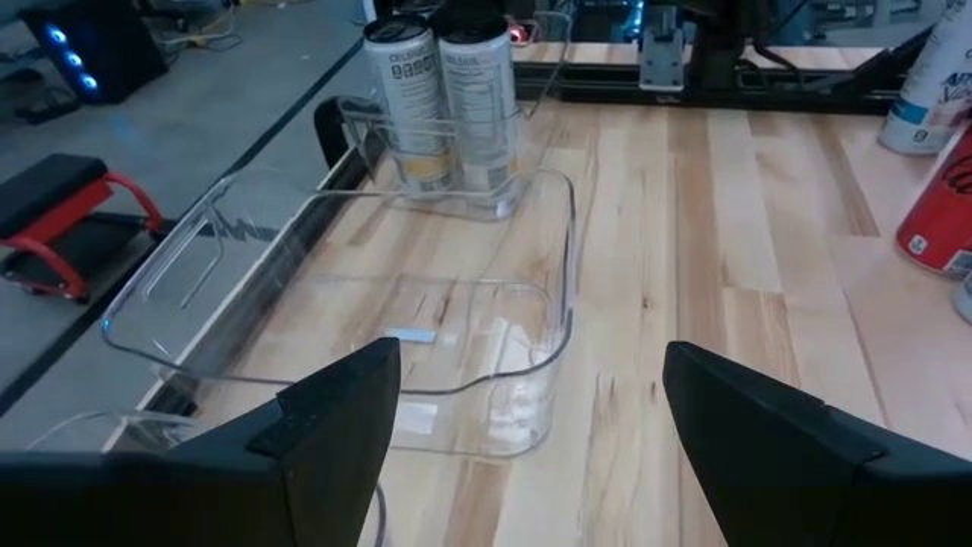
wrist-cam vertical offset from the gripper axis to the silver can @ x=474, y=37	Up by 4 inches
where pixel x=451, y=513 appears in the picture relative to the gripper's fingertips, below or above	Below
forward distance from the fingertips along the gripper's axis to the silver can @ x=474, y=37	13 inches
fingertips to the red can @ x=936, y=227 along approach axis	10 inches
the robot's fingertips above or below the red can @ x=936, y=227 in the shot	Below
